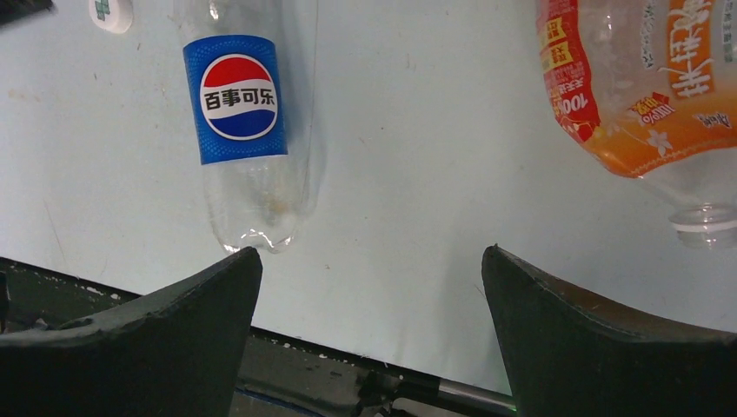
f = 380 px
Question: If sunlight bounced off a mirror at the black base rail at column 287, row 365 and landed on the orange-labelled bottle at column 643, row 78, which way in the frame would the reflected light travel, left or right?
Answer: right

Question: If a robot cleared objects in order of distance from the camera, farthest first, would the black base rail at column 287, row 365 be cleared before the orange-labelled bottle at column 643, row 78?
Answer: yes

Question: Putting the orange-labelled bottle at column 643, row 78 into the spot the black base rail at column 287, row 365 currently occupies means moving it which way in the image, left or right?
Answer: left

Question: Suppose scene points in front of the lens get negative z values. Which object's z is the minimum of the two, the black base rail at column 287, row 365 or the orange-labelled bottle at column 643, row 78?
Answer: the black base rail

